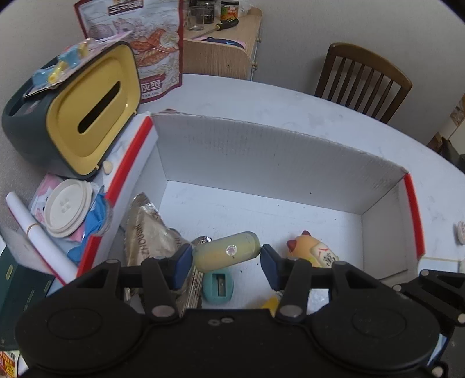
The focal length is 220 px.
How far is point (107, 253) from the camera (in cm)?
14.3
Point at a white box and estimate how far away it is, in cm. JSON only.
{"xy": [270, 151], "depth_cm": 20.8}
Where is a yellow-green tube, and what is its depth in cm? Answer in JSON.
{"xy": [227, 251], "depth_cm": 14.2}
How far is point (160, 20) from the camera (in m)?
0.241
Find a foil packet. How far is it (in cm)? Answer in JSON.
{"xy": [148, 235], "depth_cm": 18.1}
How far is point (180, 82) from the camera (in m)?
0.376
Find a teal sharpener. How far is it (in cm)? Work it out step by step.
Location: (218, 285)
Opposite edges: (202, 286), (233, 286)
Size in the image = 233 - 202 = 31 px
Actual size ≈ 3.0 cm
Depth = focal length * actual size / size in the image = 220 * 3.0 / 31 = 21.3 cm
